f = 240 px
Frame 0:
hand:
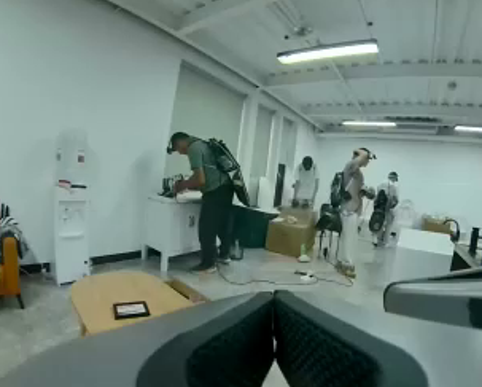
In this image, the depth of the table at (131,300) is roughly 1.08 metres.
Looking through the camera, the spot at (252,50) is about 2.98 metres away.
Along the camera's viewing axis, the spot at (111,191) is 2.40 metres out.
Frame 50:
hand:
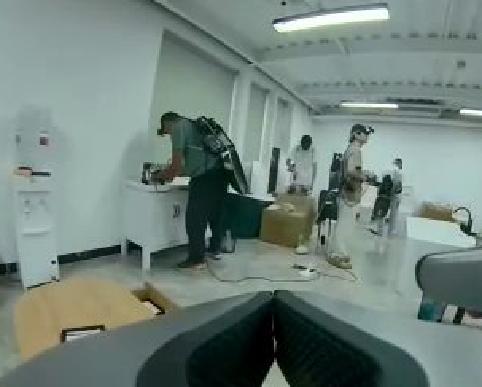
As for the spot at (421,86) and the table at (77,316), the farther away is the spot at (421,86).
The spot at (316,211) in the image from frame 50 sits 3.51 metres from the camera.
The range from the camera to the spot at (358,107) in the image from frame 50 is 4.21 metres.
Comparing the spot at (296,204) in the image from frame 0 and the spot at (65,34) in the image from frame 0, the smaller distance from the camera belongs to the spot at (65,34) in the image from frame 0.
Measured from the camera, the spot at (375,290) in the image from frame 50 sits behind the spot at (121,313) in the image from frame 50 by 1.12 metres.
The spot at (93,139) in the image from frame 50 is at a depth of 2.02 metres.
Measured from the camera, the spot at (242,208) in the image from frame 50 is 3.16 metres away.
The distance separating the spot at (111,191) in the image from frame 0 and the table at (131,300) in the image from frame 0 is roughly 1.64 metres.
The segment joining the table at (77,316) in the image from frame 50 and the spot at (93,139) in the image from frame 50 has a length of 1.72 metres.
